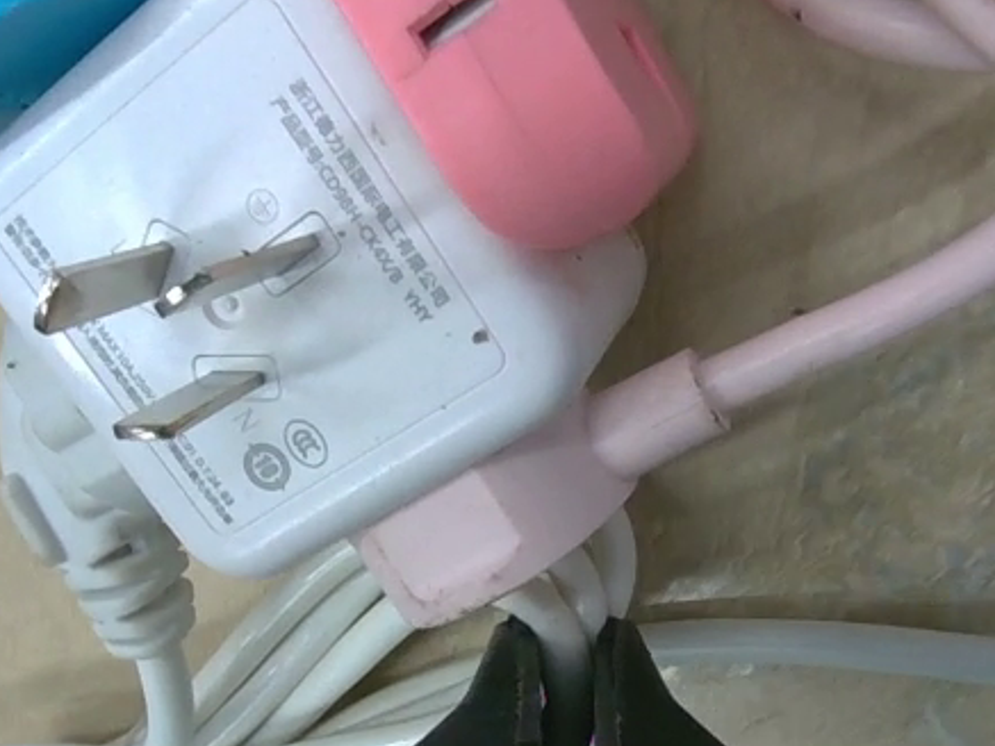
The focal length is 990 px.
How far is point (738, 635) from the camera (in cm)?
15.4
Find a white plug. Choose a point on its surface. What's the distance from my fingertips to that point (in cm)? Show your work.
Where the fingertips would meet: at (572, 641), depth ≈ 14.8 cm
White plug: at (208, 189), depth ≈ 10.1 cm
Forward = object depth - fingertip depth = 10.1 - 14.8 = -4.7 cm
Right of the fingertips ≈ -3.7 cm
Down from the fingertips ≈ -5.4 cm
Total distance = √(forward² + right² + down²) = √((-4.7)² + (-3.7)² + (-5.4)²) = 8.1 cm
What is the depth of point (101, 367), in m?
0.109
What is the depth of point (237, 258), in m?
0.099
